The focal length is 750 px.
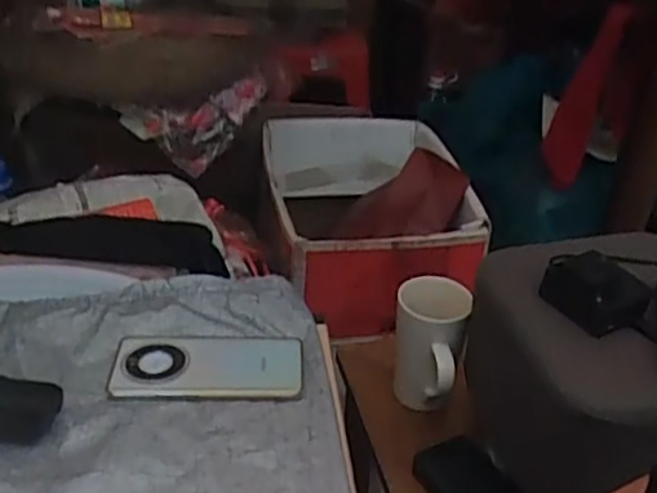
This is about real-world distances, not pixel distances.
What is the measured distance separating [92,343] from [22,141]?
2.605ft

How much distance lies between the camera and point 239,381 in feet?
2.088

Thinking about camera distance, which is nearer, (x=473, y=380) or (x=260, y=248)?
(x=473, y=380)

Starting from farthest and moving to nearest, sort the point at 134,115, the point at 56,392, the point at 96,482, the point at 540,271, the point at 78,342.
the point at 134,115, the point at 540,271, the point at 78,342, the point at 56,392, the point at 96,482

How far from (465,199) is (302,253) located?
1.844 ft

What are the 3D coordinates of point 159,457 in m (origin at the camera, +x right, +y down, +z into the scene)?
(-0.127, 0.158, 0.568)

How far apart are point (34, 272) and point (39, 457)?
0.296 meters

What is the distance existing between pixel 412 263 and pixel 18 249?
0.644 metres

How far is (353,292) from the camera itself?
1319mm

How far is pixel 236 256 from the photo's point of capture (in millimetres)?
1141

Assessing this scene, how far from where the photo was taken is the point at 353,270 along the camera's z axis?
50.91 inches

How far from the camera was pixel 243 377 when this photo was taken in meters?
0.640

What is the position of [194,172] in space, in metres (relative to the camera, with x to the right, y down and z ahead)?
(-0.245, -0.135, 1.378)

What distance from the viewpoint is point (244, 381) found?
2.092 ft

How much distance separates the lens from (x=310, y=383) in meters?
0.654

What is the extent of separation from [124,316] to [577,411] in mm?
415

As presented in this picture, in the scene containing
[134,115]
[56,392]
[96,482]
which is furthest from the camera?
[134,115]

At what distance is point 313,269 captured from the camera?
1.280 m

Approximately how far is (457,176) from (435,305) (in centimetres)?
73.0

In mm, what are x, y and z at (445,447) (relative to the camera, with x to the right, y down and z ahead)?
(129, 220, 819)

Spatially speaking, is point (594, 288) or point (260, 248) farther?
point (260, 248)

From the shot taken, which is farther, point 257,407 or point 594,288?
point 594,288

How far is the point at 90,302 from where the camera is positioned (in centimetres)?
71.2
